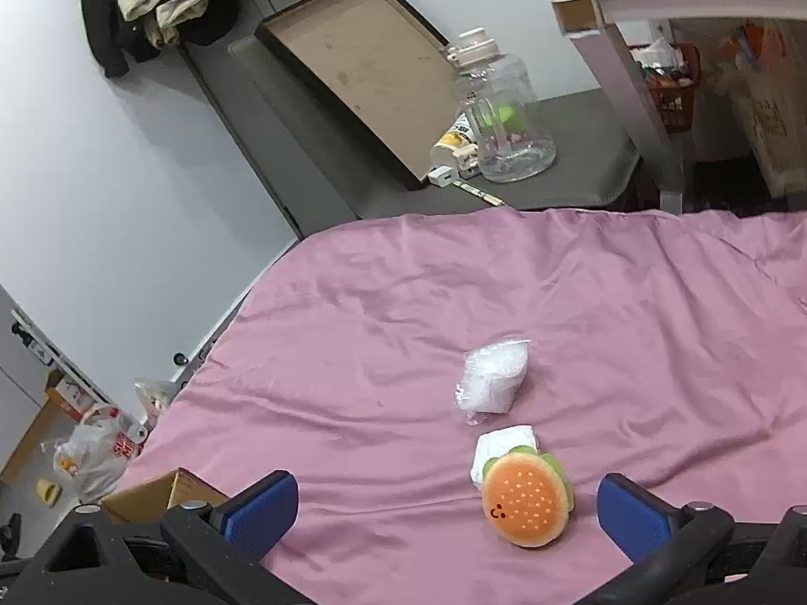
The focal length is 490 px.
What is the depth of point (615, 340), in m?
0.365
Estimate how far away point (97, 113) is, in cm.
106.9
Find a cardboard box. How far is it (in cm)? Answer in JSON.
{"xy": [139, 504], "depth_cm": 36.8}
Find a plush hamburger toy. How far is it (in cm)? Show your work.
Position in the image: (528, 495)
Edge pixels: (487, 517), (565, 478)
Apparent size = √((565 − 487)² + (517 − 478)²) = 87 px
Physical size ≈ 5.1 cm
Distance = focal length × physical size / apparent size = 490 × 5.1 / 87 = 28.7 cm
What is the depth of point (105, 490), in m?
1.272
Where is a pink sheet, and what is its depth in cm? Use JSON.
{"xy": [764, 365], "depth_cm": 29.9}
